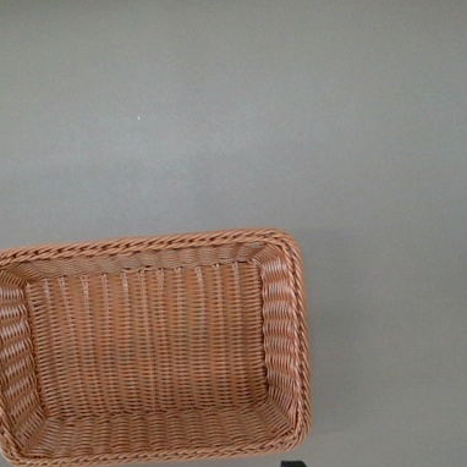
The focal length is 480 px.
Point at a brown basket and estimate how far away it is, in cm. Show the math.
Pixel: (152, 347)
Endpoints: (135, 237), (151, 460)
Size in pixels = √((151 - 135)² + (460 - 237)²) = 224 px
Actual size ≈ 24.4 cm
Distance from the camera = focal length · actual size / size in pixels = 480 · 24.4 / 224 = 52.3 cm
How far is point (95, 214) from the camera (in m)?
0.547
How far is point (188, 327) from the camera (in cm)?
55.7
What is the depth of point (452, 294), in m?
0.554
